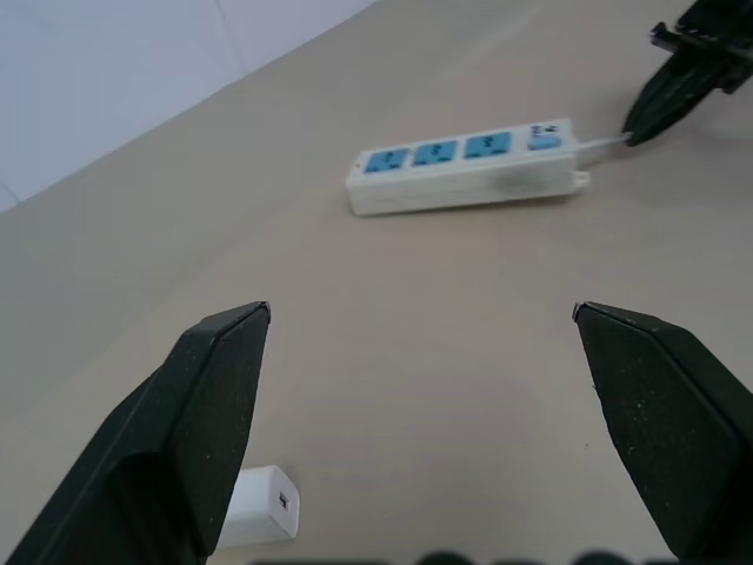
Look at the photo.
(1) To stack the power strip on top of the white charger, which way across the picture must the power strip be moved, left or right?
Options: left | right
Solution: left
(2) On a mirror-reversed display of this view, which side of the white charger would the power strip show up on, right or left?
Options: left | right
Solution: left
(3) Towing the white charger and the power strip away from the lens together, is the power strip the trailing one?
Options: yes | no
Solution: no
(4) Does `assert z(the power strip) >= z(the white charger)` pass, with z the distance along the camera's optical axis?
Options: yes | no
Solution: yes
